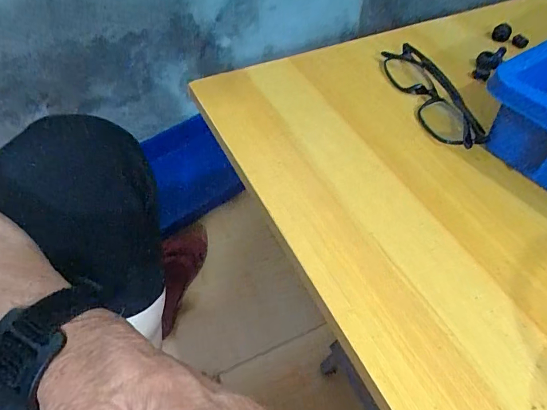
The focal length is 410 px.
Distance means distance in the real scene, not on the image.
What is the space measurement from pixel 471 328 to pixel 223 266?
0.67 meters

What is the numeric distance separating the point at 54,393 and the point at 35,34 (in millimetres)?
895

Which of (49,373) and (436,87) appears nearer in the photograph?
(49,373)

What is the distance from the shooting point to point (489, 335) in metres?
0.22

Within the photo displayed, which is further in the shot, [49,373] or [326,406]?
[326,406]

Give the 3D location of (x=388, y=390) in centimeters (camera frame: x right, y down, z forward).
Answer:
(5.8, 9.3, 20.4)

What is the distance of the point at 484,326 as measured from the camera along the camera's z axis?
226 millimetres

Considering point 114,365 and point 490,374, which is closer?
point 114,365

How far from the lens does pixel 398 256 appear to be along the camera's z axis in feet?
0.84

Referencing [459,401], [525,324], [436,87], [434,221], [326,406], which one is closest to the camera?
[459,401]

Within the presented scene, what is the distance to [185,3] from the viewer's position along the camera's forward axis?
0.78 metres

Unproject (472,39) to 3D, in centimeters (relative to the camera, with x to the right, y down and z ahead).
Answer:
(20.3, -17.0, 41.6)

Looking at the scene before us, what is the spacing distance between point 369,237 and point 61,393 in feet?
0.62

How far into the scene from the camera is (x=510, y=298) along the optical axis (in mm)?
239

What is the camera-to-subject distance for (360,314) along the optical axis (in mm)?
231

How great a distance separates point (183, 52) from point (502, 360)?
886 mm

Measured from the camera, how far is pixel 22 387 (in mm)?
189

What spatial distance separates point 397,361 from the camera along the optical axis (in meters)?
0.21

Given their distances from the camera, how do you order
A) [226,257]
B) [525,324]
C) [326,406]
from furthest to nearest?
[226,257]
[326,406]
[525,324]

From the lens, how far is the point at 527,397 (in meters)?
0.20

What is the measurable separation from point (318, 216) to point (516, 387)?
144 mm

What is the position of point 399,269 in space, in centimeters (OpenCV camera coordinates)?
(7.7, 4.0, 25.0)

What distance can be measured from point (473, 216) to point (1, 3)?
0.95 metres
